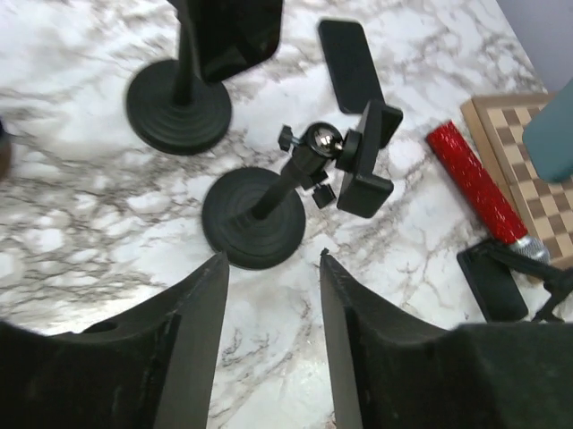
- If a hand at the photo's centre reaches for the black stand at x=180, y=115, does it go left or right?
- left
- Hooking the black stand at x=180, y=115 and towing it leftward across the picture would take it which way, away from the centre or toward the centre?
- away from the centre
